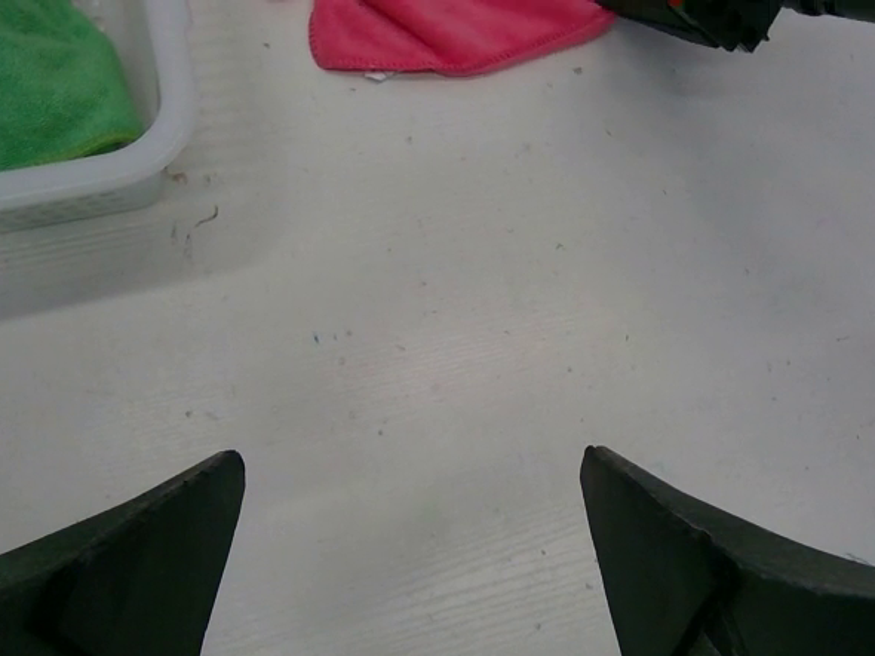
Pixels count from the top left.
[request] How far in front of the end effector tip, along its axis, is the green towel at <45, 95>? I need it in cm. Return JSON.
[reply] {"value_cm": 17.6}
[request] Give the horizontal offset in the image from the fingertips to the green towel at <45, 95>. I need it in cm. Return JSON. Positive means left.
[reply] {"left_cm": 16.8}
